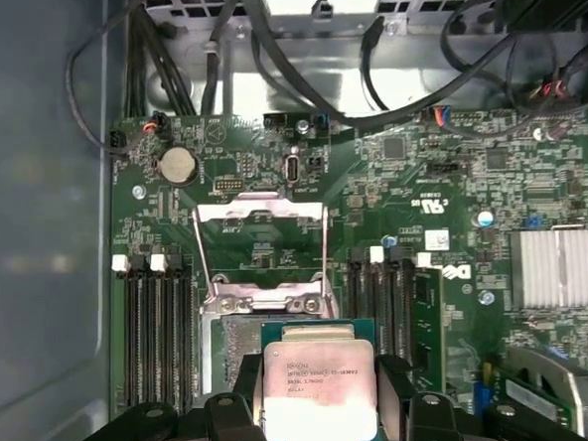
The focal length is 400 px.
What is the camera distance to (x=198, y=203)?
0.739 ft

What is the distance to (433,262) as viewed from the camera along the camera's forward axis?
22.0 centimetres

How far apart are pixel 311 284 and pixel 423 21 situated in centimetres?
17.6

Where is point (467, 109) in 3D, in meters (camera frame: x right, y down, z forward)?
(0.100, -0.064, 0.225)

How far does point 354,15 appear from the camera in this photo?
0.148m

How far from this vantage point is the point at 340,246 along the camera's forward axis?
0.222 meters

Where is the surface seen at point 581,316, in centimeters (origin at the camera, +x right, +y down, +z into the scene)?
(16.0, 5.3, 21.6)

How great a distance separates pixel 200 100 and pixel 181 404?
17.8 cm

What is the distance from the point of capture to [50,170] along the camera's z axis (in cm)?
17.5

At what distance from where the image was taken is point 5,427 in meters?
0.148

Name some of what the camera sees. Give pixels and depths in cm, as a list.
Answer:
- cpu cover (261, 210): 22.3 cm
- finned heatsink (562, 267): 20.9 cm

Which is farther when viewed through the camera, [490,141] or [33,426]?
[490,141]

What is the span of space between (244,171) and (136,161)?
0.208 ft

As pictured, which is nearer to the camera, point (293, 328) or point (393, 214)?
point (293, 328)

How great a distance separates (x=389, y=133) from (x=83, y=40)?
6.74 inches

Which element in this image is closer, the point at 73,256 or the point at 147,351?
the point at 73,256

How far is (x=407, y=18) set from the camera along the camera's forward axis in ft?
0.792

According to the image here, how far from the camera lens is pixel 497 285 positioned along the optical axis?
218 millimetres
